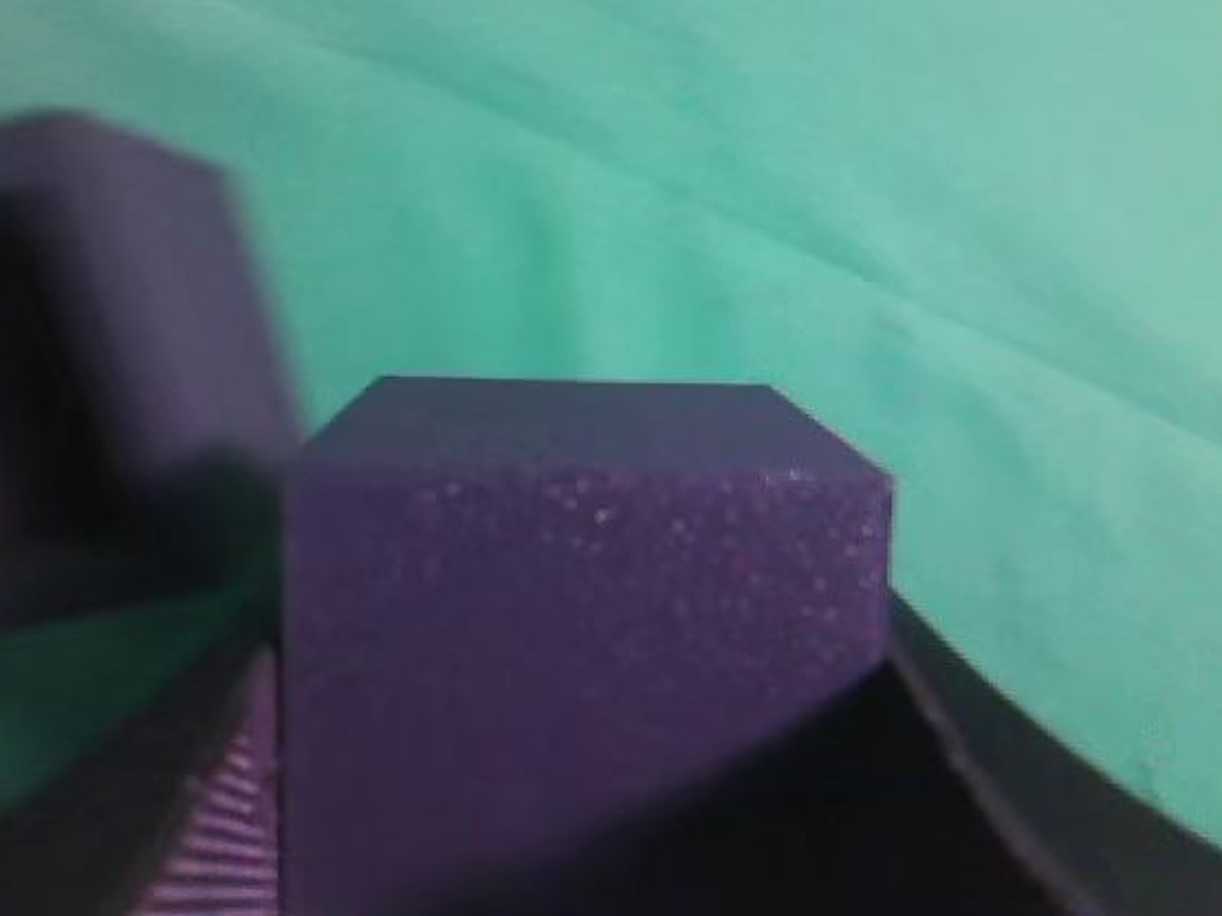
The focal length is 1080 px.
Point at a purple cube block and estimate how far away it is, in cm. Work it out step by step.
Position in the image: (569, 595)
Edges: (285, 647), (886, 647)
Apparent size = 886 − 285 = 601 px
Physical size ≈ 5.3 cm
Distance = focal length × physical size ÷ apparent size = 1080 × 5.3 ÷ 601 = 9.5 cm
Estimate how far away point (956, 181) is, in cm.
26.3
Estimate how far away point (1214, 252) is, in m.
0.264
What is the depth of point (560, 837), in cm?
9.3
